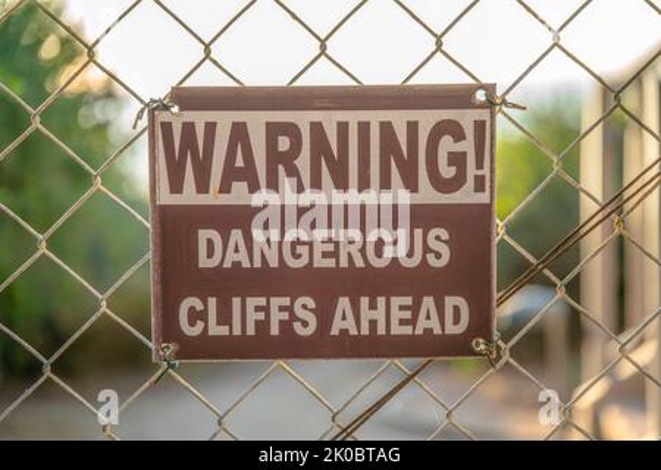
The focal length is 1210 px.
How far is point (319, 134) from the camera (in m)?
0.90
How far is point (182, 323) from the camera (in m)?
0.91
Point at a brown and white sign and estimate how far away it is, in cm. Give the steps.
Pixel: (323, 221)
Endpoints: (153, 229), (494, 215)
Span in the image = √((494 - 153)² + (229 - 215)²) = 341 px
True span ≈ 25.3 cm
Distance = focal length · true span / span in the image = 1210 · 25.3 / 341 = 89.8 cm
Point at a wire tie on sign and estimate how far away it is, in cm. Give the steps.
Pixel: (152, 106)
Endpoints: (134, 119), (168, 100)
Span in the image = √((168 - 134)² + (119 - 100)²) = 39 px
True span ≈ 2.9 cm
Distance = focal length · true span / span in the image = 1210 · 2.9 / 39 = 90.0 cm
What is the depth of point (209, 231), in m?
0.90
